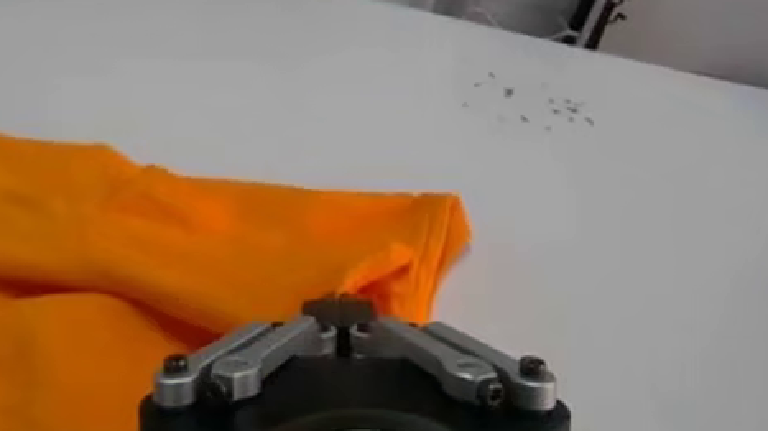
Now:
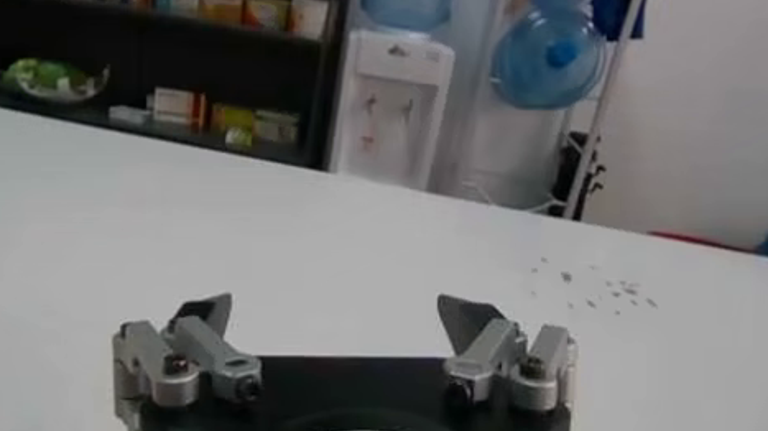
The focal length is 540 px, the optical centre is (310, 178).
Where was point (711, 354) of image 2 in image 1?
[627, 168]
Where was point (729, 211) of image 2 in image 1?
[758, 48]
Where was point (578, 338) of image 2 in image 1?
[494, 147]
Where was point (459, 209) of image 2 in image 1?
[420, 22]
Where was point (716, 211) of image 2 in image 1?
[743, 47]
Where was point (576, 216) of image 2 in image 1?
[591, 45]
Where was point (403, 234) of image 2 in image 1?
[349, 43]
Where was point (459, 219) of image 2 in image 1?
[416, 31]
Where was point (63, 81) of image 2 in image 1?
out of view
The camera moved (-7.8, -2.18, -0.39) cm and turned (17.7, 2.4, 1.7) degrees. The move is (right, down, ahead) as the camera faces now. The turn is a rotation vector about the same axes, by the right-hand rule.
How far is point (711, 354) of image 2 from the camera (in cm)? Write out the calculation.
Match in image 1: (627, 168)
Lens distortion: small
Without the rotation = (627, 168) rotated by (-17.7, -2.4, -1.7) degrees = (611, 328)
Shift in x = 611 − 711 = -100 px
Pixels from centre = 611 − 310 = 301 px
Depth = (focal length × move right − pixels from centre × move ahead) ÷ shift = (540 × (-7.8) − 301 × (-0.39)) ÷ (-100) = (-4212 − (-117.39)) ÷ (-100) = -4094.61 ÷ (-100) = 40.9 cm
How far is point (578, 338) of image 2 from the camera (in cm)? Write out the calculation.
Match in image 1: (494, 147)
Lens distortion: small
Without the rotation = (494, 147) rotated by (-17.7, -2.4, -1.7) degrees = (475, 311)
Shift in x = 475 − 578 = -103 px
Pixels from centre = 475 − 310 = 165 px
Depth = (focal length × move right − pixels from centre × move ahead) ÷ shift = (540 × (-7.8) − 165 × (-0.39)) ÷ (-103) = (-4212 − (-64.35)) ÷ (-103) = -4147.65 ÷ (-103) = 40.3 cm
